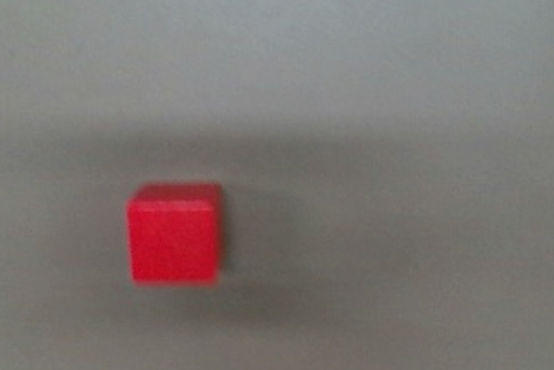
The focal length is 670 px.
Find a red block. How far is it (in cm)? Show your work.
Location: (176, 241)
Edge pixels: (129, 234), (219, 234)
Size in pixels = 219 - 129 = 90 px
Physical size ≈ 4.9 cm
Distance = focal length · physical size / size in pixels = 670 · 4.9 / 90 = 36.5 cm
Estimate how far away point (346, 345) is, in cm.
43.1
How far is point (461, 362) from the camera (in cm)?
43.1
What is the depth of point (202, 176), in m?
0.406
